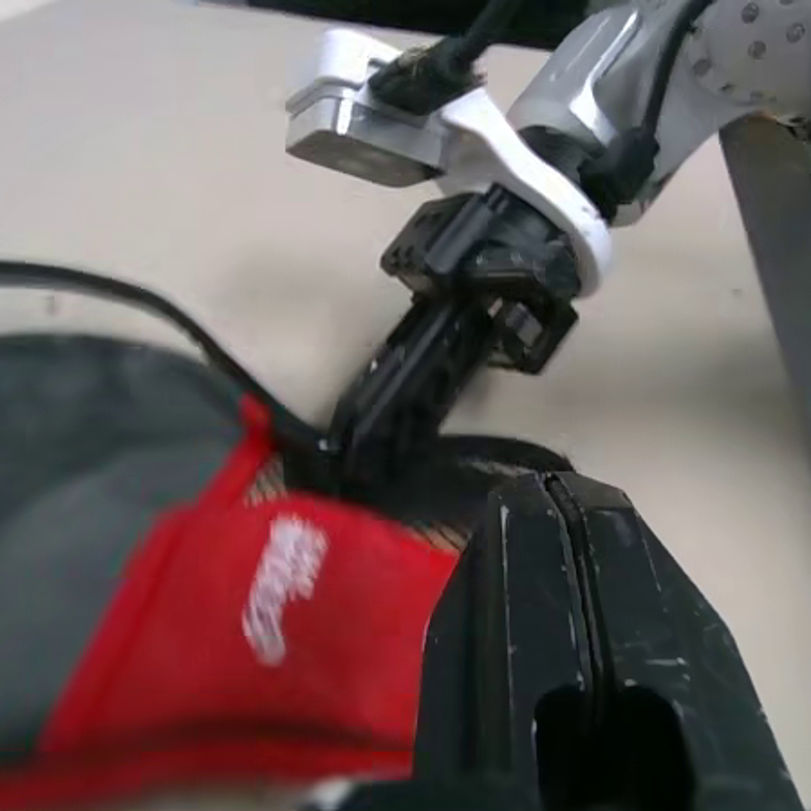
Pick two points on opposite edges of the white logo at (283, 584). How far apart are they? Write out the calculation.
True span ≈ 4.0 cm
Edges: (259, 660), (303, 522)
Apparent span = sqrt((303 - 259)^2 + (660 - 522)^2) = 145 px
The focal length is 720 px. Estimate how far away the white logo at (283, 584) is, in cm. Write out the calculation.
Depth = focal length * true span / apparent span = 720 * 4.0 / 145 = 19.9 cm
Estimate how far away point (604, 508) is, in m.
0.079
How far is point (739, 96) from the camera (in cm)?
23.5
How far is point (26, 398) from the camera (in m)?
0.249
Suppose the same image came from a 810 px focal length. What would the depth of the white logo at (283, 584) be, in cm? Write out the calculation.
Depth = focal length * true span / apparent span = 810 * 4.0 / 145 = 22.3 cm
